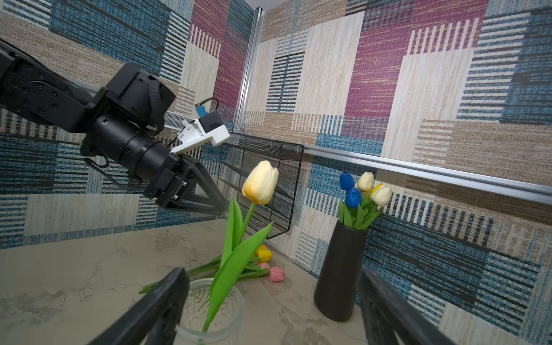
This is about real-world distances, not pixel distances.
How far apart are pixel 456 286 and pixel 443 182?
0.765 feet

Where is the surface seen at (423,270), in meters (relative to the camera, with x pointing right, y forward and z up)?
(0.384, 0.492, -0.240)

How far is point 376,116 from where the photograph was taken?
577 millimetres

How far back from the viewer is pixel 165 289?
0.077m

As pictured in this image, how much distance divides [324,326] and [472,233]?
1.292ft

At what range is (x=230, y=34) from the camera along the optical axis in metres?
0.854

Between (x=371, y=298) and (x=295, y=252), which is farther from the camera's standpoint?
(x=295, y=252)

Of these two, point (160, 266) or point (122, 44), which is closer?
point (160, 266)

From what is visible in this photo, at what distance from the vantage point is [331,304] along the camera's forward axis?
1.533 feet

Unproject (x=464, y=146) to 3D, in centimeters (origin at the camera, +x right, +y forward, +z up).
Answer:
(45.0, 45.5, 5.2)

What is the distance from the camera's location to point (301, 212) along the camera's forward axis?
0.731m

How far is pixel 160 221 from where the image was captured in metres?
0.785

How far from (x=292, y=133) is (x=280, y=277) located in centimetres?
47.6

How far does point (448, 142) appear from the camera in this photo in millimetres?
474

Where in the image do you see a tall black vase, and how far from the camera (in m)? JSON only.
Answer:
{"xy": [338, 269], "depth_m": 0.465}

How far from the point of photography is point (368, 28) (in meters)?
0.597

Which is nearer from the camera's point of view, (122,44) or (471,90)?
(471,90)

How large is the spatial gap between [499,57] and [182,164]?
2.230 feet
